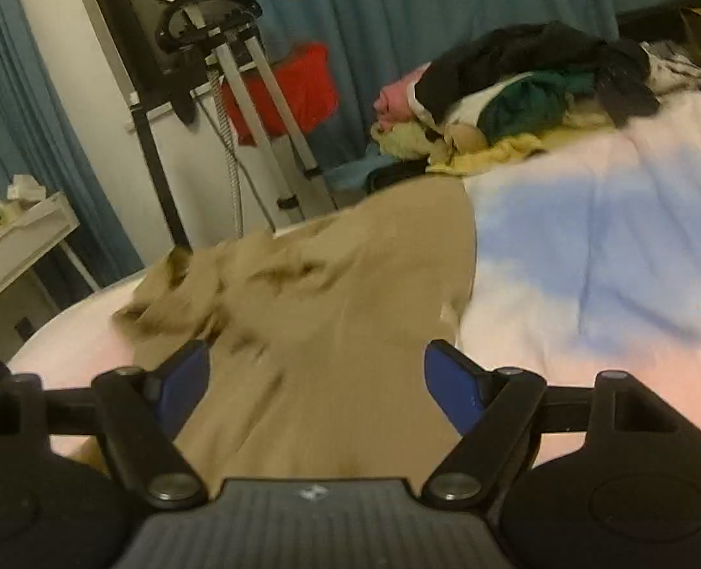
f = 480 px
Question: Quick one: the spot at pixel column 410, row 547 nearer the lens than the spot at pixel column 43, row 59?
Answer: Yep.

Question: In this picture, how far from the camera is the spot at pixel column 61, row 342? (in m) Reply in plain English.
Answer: Estimated at 0.549m.

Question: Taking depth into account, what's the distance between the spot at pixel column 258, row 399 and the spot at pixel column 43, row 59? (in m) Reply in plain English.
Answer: About 1.938m apart.

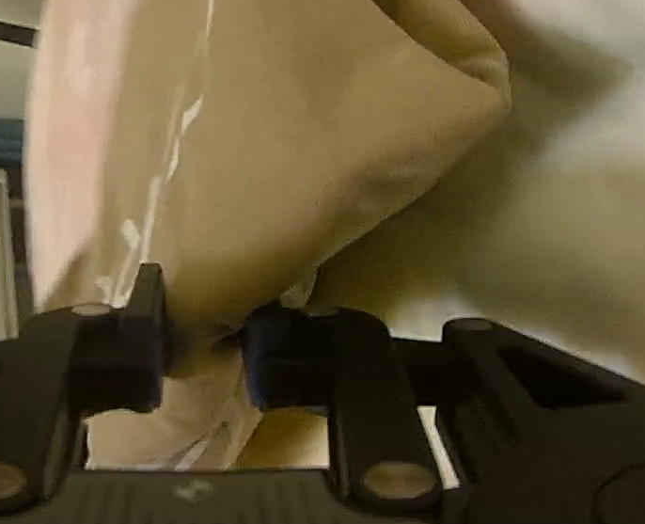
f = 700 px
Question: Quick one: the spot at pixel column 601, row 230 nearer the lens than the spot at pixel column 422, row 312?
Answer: Yep.

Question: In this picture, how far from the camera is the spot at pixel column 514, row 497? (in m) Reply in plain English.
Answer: Estimated at 0.060m.

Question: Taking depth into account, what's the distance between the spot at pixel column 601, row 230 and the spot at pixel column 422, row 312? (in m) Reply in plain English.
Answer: About 0.051m apart.

